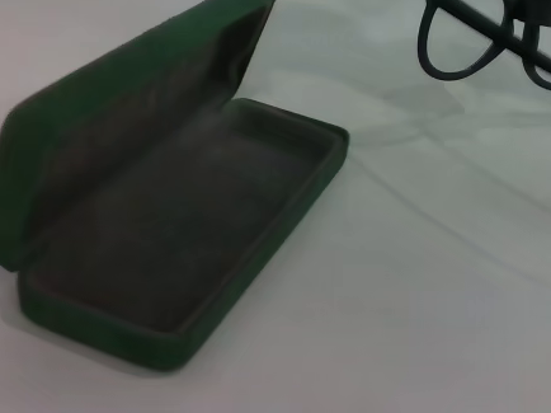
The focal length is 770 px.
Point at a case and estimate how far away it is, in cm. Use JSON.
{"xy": [156, 224], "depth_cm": 30.7}
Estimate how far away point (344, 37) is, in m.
0.521
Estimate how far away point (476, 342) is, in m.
0.289
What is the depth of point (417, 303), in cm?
30.3
